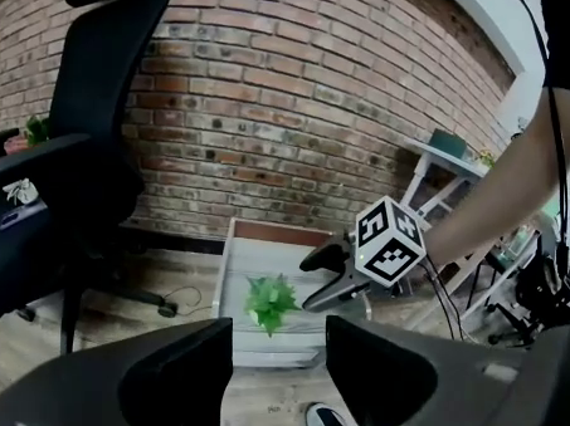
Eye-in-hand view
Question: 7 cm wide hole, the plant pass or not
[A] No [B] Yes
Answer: A

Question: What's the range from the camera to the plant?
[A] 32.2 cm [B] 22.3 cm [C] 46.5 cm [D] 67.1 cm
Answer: A

